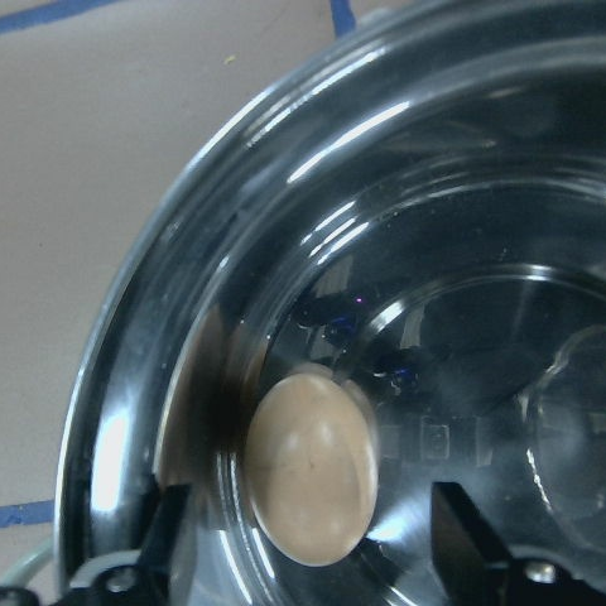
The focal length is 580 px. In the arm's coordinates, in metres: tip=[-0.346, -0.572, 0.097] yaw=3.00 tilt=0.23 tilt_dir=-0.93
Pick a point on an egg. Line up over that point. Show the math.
Egg: pixel (308, 455)
Where the gripper would land: (315, 493)
Error right in the picture ≈ -0.002 m
Error up in the picture ≈ 0.012 m
Picture right, in the arm's axes = (cos(yaw), sin(yaw)) = (cos(3.00), sin(3.00)) = (-0.990, 0.141)
Picture up, in the arm's axes = (-sin(yaw), cos(yaw)) = (-0.141, -0.990)
Move = error right × picture right + error up × picture up = -0.002 × (-0.990, 0.141) + 0.012 × (-0.141, -0.990) = (0.000, -0.012) m
Goal = tip + move = (-0.346, -0.572) + (0.000, -0.012) = (-0.346, -0.584) m
Distance to move = √(0.000² + (-0.012)²) = 0.012 m
Lined up before the move (within 0.02 m)? 0.012 < 0.02, so yes
